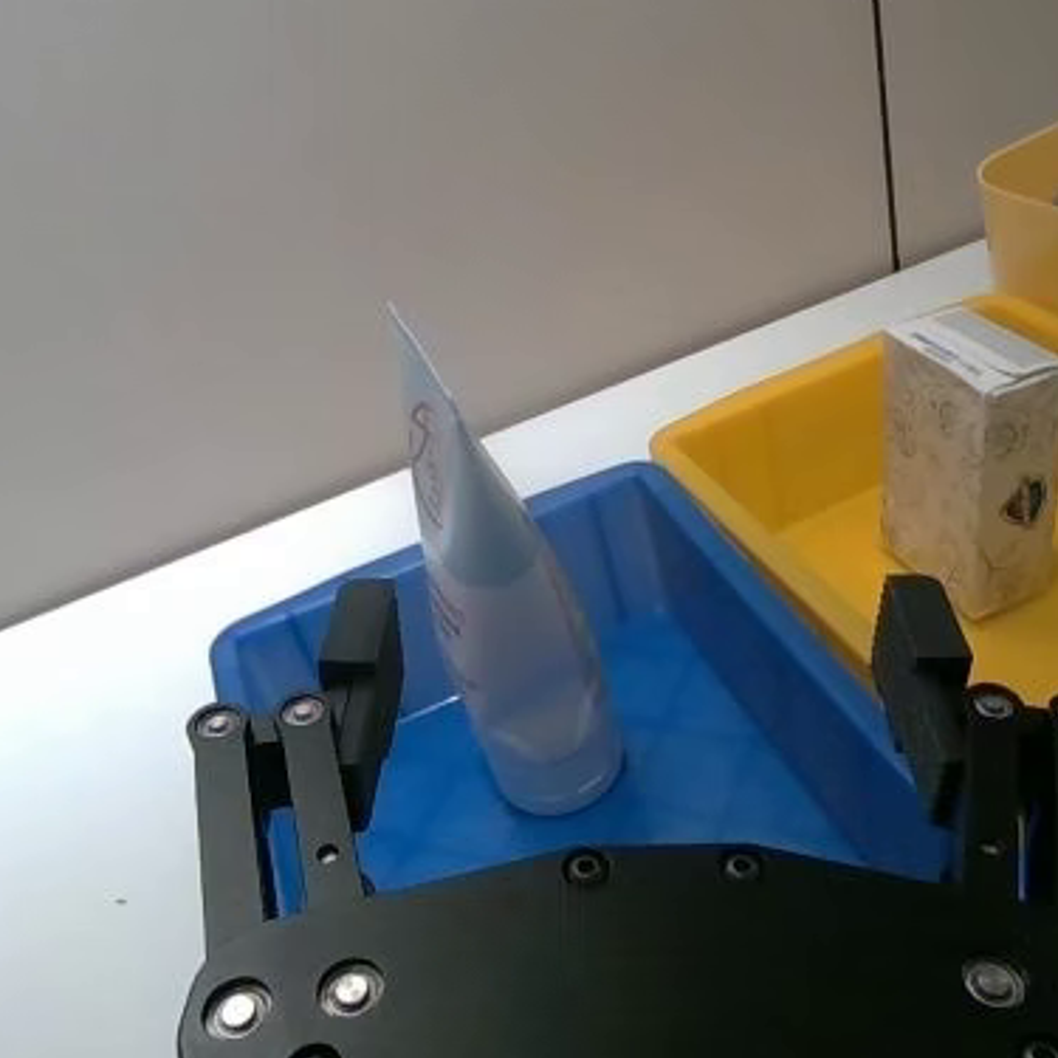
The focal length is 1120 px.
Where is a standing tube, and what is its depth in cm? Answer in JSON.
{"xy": [495, 624], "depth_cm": 32.0}
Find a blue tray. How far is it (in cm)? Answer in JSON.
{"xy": [701, 619], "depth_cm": 40.8}
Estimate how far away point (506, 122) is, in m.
0.52
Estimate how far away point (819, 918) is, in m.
0.12
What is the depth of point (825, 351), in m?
0.61
